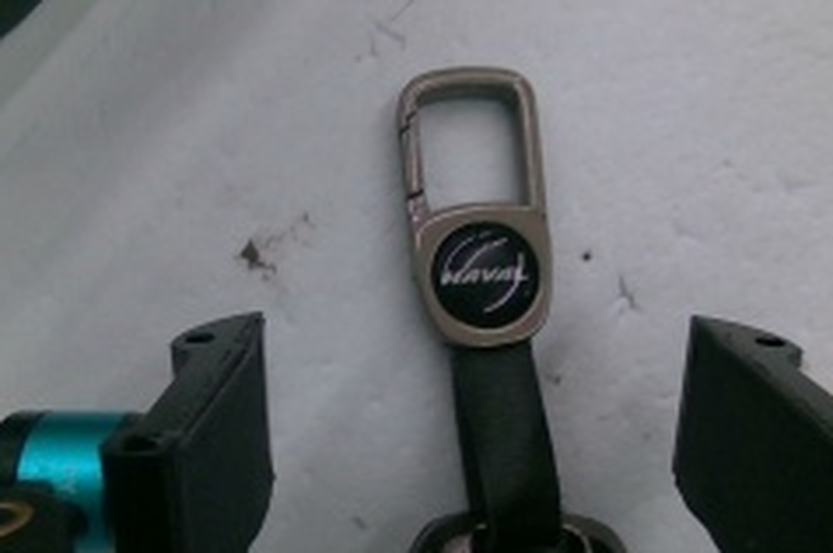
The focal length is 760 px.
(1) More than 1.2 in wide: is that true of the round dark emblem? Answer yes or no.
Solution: No
